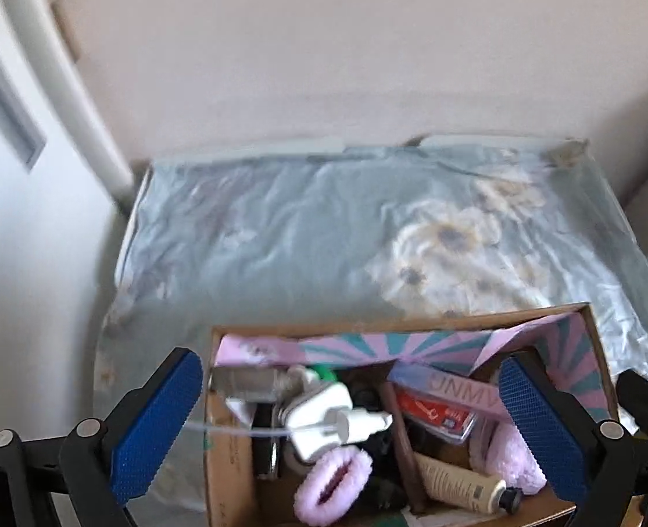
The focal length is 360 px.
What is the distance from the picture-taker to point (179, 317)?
368mm

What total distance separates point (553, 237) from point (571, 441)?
0.447 metres

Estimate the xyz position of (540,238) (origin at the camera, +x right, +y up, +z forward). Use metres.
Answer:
(0.288, 0.037, 0.414)

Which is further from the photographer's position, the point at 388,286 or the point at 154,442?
the point at 388,286

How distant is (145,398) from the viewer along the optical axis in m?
0.078

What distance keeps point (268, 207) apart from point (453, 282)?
0.246 meters

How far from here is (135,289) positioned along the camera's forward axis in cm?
38.6

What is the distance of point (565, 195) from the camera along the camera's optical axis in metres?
0.444

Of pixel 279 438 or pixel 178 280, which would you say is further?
pixel 178 280

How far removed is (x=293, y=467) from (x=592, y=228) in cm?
50.4

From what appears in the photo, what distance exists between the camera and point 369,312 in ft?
1.217

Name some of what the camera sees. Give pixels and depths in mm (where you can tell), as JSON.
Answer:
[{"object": "blue floral cloth", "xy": [329, 228], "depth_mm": 431}, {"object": "pink fluffy scrunchie", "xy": [332, 487]}, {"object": "red pack", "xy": [436, 411]}, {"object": "cardboard box", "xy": [236, 513]}, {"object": "white charger", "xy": [320, 417]}, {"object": "cream tube", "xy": [462, 487]}]

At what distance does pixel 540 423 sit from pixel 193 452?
279 mm

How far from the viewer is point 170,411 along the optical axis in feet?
0.277

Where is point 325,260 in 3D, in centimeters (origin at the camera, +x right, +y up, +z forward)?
(0.2, 0.3, 40.6)

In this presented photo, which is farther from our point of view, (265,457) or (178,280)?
(178,280)

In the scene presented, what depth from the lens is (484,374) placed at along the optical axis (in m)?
0.301

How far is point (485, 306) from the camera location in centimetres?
37.2
